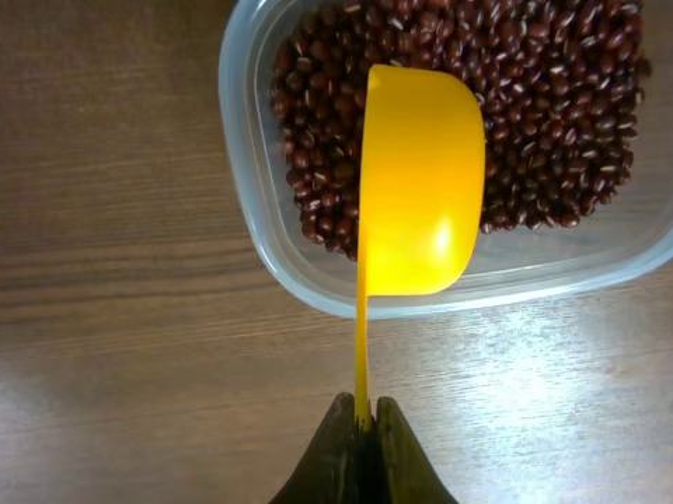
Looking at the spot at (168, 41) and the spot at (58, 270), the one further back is the spot at (58, 270).
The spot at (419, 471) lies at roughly 0.062 metres from the camera.
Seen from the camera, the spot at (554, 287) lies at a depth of 0.155 metres.
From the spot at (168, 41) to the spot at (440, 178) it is 0.144 metres.
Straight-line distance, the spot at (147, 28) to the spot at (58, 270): 0.123 metres.
